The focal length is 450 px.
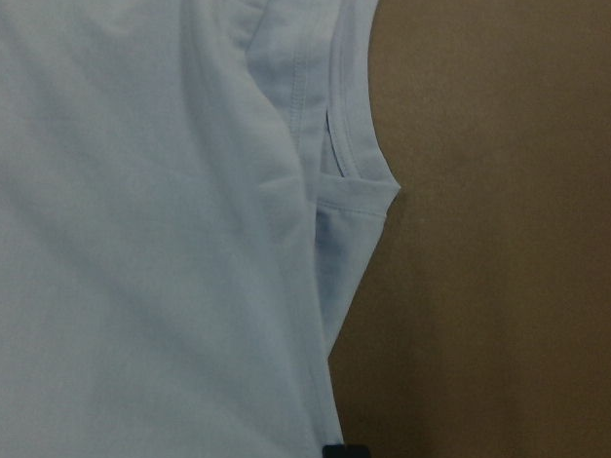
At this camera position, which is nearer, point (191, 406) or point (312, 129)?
point (191, 406)

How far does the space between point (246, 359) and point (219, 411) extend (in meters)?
0.024

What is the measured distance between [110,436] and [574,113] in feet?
0.961

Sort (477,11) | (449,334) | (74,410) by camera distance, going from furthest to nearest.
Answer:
(477,11)
(449,334)
(74,410)

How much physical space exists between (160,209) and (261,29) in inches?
5.01

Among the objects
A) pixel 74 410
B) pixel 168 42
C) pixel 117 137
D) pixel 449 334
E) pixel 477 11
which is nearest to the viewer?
pixel 74 410

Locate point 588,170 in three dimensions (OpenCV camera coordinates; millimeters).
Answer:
(157, -33, 249)

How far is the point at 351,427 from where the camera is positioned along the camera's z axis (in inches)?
7.64

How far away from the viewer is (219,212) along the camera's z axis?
0.224 m

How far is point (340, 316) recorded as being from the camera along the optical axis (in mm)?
210

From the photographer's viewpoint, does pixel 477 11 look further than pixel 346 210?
Yes

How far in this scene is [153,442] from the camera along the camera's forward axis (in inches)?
7.35

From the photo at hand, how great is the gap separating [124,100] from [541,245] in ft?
0.763

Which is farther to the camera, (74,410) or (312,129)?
(312,129)

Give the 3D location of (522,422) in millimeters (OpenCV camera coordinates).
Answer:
(96, 85, 198)

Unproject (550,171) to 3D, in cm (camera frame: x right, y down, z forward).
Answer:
(13.4, -3.1, 24.7)

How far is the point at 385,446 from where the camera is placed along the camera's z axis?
192 mm

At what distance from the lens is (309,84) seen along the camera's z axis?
256 millimetres

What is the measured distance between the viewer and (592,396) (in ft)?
0.669

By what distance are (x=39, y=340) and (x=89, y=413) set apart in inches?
1.57

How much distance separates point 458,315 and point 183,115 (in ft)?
0.572

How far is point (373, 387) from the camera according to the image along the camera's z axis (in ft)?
0.658

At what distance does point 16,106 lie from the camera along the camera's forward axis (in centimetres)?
23.8
